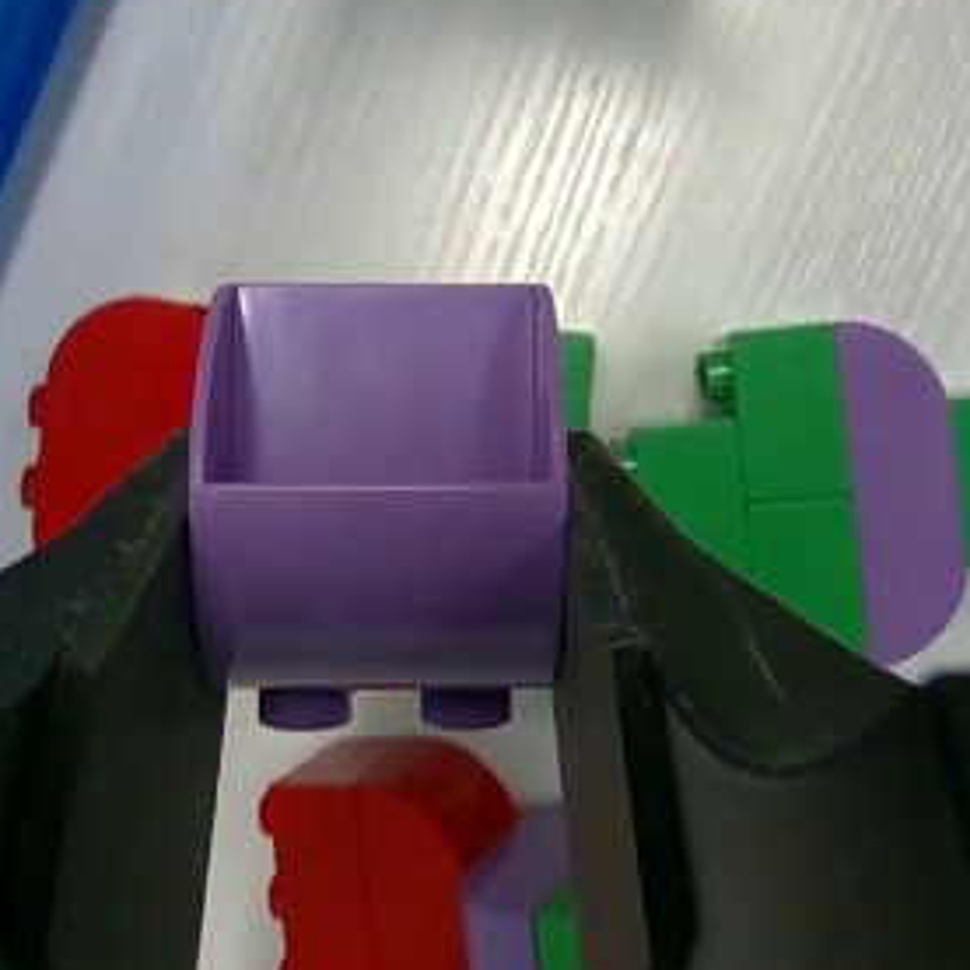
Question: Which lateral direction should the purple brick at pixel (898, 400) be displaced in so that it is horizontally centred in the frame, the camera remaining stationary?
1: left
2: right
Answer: 1

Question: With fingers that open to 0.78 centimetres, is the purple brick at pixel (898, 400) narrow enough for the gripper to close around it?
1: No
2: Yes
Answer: 1

